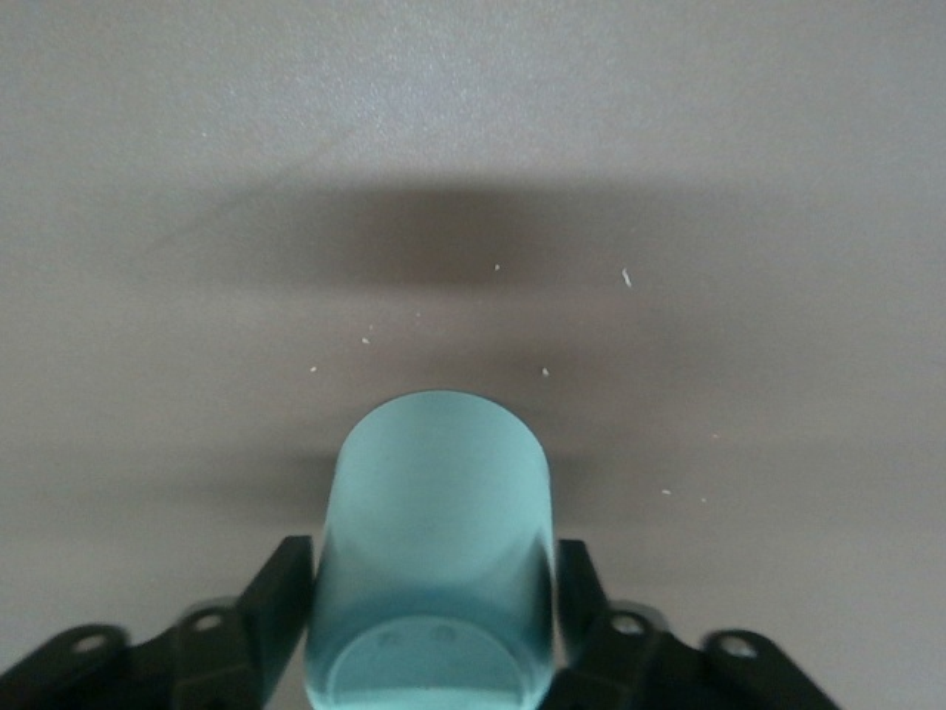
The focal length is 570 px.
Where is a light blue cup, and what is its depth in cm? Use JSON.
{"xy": [432, 610], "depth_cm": 11.6}
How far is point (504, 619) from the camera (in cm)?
11.8
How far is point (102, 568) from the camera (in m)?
0.211
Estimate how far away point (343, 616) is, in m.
0.119
